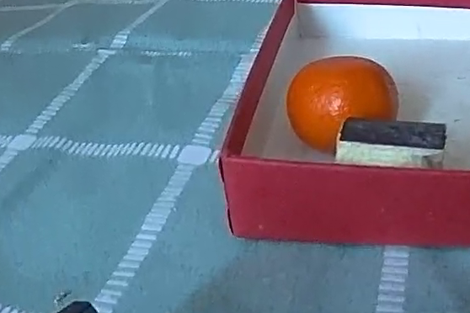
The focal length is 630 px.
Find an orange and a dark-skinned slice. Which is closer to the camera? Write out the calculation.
Orange: at (343, 100), depth ~ 23.1 cm
Dark-skinned slice: at (391, 142), depth ~ 19.9 cm
Depths: 19.9 < 23.1
Closer: dark-skinned slice
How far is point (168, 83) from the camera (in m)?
0.327
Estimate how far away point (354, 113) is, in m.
0.230
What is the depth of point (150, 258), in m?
0.210
